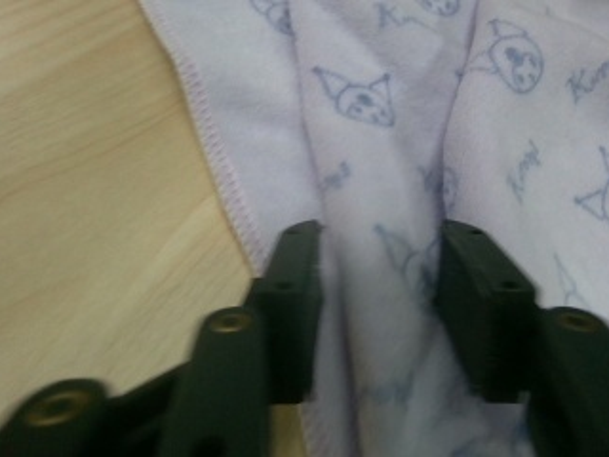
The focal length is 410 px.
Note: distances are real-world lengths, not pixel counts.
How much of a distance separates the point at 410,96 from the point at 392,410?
0.327ft

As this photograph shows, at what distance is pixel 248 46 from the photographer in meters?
0.127

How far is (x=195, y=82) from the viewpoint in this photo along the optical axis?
11.6cm

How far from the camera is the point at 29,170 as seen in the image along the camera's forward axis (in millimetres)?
113

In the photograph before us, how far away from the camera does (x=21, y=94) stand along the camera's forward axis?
4.83 inches

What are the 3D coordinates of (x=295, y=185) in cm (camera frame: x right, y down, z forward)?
(-0.2, -1.1, 10.8)

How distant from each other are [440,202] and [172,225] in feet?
0.253

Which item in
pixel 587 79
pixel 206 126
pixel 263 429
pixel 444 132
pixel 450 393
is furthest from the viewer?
pixel 587 79

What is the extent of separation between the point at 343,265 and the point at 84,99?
0.092 meters

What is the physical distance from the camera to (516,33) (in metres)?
0.165

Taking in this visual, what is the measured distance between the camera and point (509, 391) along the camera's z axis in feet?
0.243

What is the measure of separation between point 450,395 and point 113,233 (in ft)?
0.302

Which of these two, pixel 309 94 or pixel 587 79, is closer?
pixel 309 94

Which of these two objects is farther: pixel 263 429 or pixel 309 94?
pixel 309 94

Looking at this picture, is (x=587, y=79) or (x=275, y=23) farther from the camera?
(x=587, y=79)

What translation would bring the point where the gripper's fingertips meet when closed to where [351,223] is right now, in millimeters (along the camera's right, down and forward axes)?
(-8, -9, -12)

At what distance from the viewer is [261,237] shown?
9.9cm

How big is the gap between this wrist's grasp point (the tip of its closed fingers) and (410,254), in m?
0.015

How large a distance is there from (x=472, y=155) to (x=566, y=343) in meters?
0.077

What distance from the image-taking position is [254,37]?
131 mm

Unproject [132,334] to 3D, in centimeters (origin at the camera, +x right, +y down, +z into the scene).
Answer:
(-4.1, 2.5, 10.2)

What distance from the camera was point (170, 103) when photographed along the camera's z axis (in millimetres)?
129

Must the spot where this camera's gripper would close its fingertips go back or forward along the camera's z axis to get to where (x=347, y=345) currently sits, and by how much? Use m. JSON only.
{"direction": "back", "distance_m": 0.020}

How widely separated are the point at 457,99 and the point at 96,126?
118 millimetres

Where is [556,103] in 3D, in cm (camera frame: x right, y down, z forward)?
(10.4, -5.1, 16.1)

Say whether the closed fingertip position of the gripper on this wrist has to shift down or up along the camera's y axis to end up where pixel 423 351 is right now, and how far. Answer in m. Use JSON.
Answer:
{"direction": "down", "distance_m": 0.020}

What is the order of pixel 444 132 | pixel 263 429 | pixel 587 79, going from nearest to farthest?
pixel 263 429, pixel 444 132, pixel 587 79
